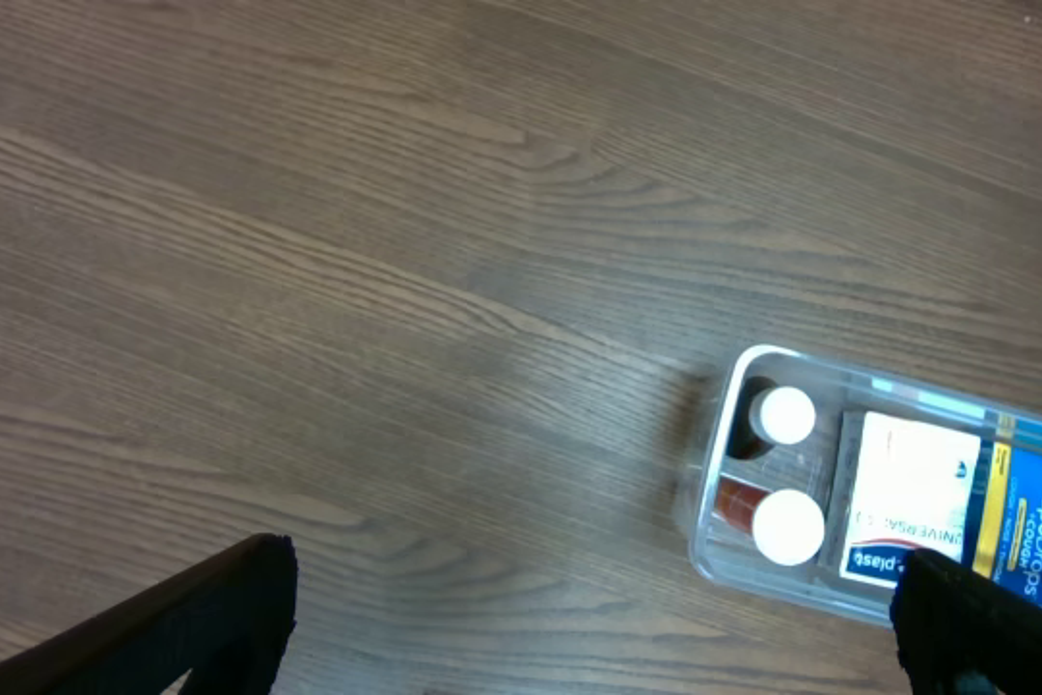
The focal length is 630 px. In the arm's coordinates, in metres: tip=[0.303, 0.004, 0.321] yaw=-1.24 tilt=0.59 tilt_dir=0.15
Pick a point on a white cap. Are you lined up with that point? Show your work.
White cap: pixel (790, 524)
Spot straight below the gripper: (530, 461)
Error right in the image ≈ 0.117 m
Error up in the image ≈ -0.021 m
Image right, in the arm's axes = (cos(yaw), sin(yaw)) = (cos(-1.24), sin(-1.24)) = (0.325, -0.946)
Image up, in the arm's axes = (-sin(yaw), cos(yaw)) = (0.946, 0.325)
Move = error right × image right + error up × image up = 0.117 × (0.325, -0.946) + (-0.021) × (0.946, 0.325) = (0.018, -0.118) m
New position = tip + move = (0.303, 0.004) + (0.018, -0.118) = (0.321, -0.114) m
Distance to move = √(0.018² + (-0.118)²) = 0.119 m
Lined up (within 0.02 m)? 0.119 ≥ 0.02, so no
